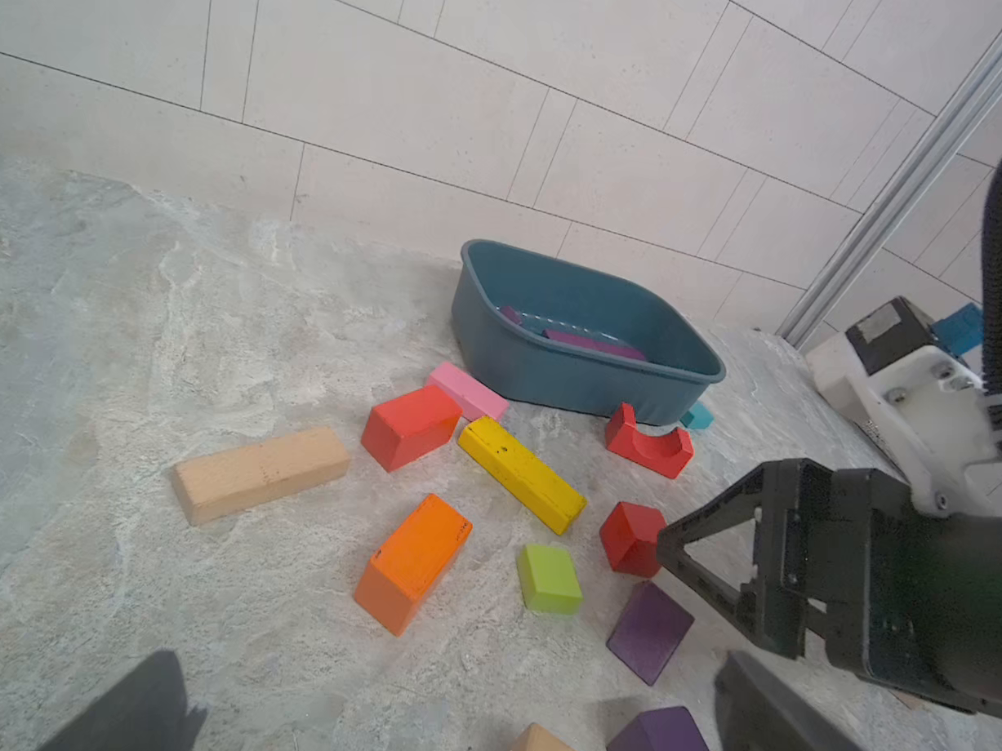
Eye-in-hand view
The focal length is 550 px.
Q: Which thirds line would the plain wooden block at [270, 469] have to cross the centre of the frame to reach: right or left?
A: right
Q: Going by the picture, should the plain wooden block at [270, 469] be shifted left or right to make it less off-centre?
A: right
